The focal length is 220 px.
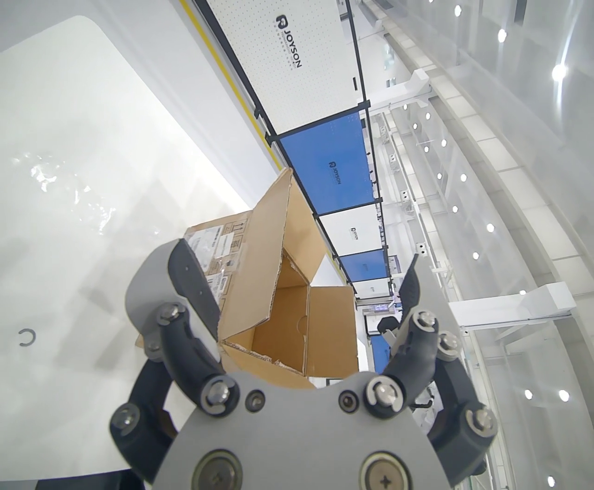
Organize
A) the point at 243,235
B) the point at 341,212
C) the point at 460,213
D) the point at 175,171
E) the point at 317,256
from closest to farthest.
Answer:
the point at 243,235
the point at 175,171
the point at 317,256
the point at 341,212
the point at 460,213

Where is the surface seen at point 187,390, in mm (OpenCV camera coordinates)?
(-36, 45, 65)

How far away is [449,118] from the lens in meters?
5.898

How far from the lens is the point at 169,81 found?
1284mm

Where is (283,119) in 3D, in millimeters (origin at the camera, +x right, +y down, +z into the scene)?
(-219, -1355, 2371)

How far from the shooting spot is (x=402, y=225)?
6627 millimetres

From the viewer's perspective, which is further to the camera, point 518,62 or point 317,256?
point 518,62

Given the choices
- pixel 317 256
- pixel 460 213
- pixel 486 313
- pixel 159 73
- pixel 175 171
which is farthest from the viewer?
pixel 460 213

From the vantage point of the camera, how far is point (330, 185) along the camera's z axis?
10.207ft

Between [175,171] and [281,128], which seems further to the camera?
[281,128]

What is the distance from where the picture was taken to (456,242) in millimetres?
6300

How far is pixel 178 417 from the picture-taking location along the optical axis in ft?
1.163

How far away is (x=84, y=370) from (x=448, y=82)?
8.323 m

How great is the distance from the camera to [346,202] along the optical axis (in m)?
3.391

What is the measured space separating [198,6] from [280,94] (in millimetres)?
911

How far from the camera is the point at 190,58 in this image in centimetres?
150.6

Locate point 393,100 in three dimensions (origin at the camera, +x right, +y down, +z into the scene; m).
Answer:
(2.397, -3.903, 5.838)

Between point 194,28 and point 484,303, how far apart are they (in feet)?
21.938

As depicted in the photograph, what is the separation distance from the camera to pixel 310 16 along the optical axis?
1.666m

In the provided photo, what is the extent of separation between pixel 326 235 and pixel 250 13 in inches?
120.49

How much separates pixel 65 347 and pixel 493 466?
27.388 feet

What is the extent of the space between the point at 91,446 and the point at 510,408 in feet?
25.952

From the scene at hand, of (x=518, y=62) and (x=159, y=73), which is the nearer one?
(x=159, y=73)
